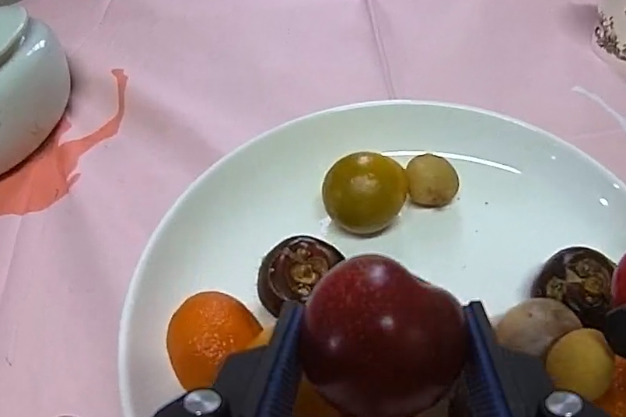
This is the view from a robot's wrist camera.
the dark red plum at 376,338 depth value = 10 centimeters
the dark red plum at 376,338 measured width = 4 centimeters
